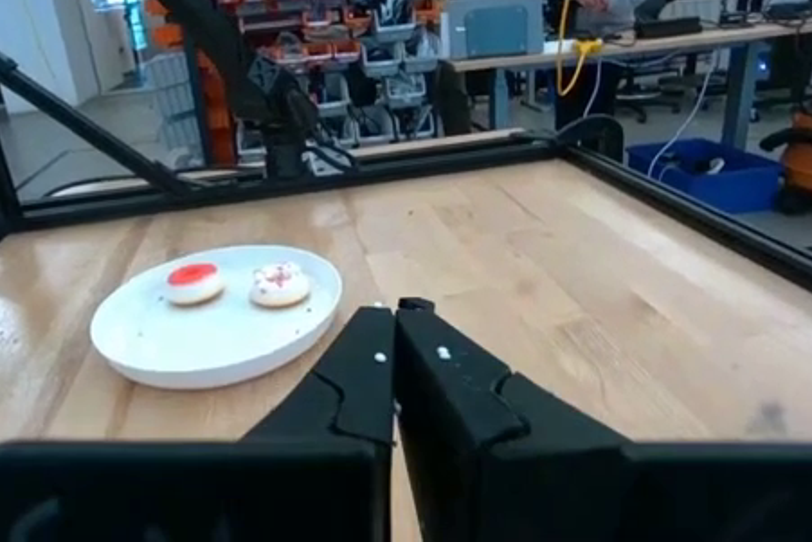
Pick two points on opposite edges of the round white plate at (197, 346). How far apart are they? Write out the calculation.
Physical span ≈ 18.7 cm
Opposite edges: (96, 348), (340, 287)
Span in the image = √((340 - 96)² + (348 - 287)²) = 252 px
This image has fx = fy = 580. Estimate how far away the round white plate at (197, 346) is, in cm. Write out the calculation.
Distance from the camera = focal length × physical span / span in the image = 580 × 18.7 / 252 = 43.0 cm
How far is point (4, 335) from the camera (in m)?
0.49
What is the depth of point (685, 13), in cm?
256.5
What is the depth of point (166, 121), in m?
2.76
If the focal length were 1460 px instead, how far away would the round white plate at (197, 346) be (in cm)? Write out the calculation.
Distance from the camera = focal length × physical span / span in the image = 1460 × 18.7 / 252 = 108.3 cm
